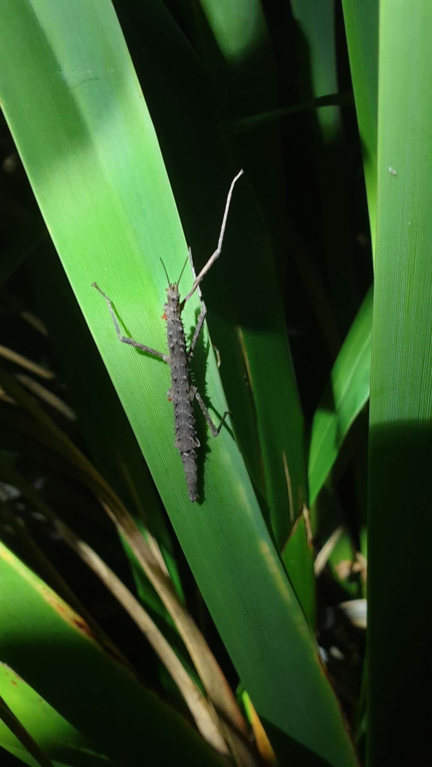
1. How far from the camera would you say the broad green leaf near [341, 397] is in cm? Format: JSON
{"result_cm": 17.7}
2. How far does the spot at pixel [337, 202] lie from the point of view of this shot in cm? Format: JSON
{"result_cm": 20.5}
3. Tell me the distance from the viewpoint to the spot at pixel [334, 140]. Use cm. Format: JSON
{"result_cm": 20.0}
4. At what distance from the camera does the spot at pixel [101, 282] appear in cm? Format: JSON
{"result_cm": 13.1}
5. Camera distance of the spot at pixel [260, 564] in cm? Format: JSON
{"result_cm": 13.6}
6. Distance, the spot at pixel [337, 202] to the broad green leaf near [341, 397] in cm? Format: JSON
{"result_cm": 8.1}
